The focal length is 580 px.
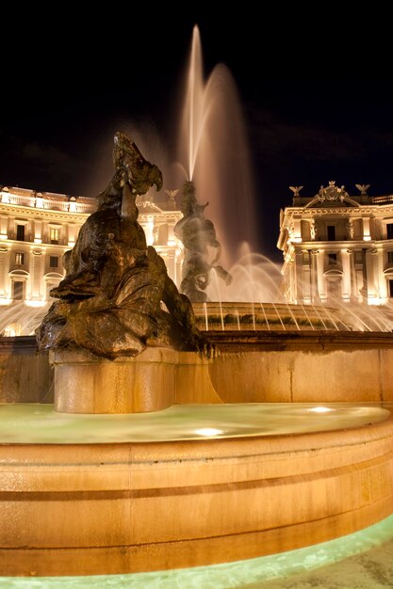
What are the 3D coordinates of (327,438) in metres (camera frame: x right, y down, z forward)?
(0.89, 0.98, 3.90)

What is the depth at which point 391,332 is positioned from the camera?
27.1ft

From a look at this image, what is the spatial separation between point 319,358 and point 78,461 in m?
4.77

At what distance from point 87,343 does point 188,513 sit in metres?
2.54

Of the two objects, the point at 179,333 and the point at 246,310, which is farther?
the point at 246,310

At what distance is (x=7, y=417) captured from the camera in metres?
5.60

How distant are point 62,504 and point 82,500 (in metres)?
0.12

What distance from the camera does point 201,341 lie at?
7141 mm

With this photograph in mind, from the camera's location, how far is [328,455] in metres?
3.91

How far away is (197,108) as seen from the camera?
26562 mm

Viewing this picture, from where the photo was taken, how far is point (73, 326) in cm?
566

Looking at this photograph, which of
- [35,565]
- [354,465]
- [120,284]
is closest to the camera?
[35,565]

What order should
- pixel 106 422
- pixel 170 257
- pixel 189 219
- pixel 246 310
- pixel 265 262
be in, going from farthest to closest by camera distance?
pixel 265 262
pixel 170 257
pixel 189 219
pixel 246 310
pixel 106 422

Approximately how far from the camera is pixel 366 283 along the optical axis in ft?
180

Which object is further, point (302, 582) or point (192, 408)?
point (192, 408)

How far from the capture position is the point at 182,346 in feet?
23.0

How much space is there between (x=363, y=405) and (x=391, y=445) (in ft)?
8.80

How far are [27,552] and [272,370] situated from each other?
15.2 ft

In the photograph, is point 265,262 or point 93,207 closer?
point 93,207

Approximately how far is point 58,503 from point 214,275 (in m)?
11.6

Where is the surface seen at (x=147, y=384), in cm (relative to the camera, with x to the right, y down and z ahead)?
(-50, 92, 586)

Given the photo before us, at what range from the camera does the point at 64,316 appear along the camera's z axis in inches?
225

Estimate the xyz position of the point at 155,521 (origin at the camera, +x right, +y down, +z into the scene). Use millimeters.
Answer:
(-239, 1340, 3389)
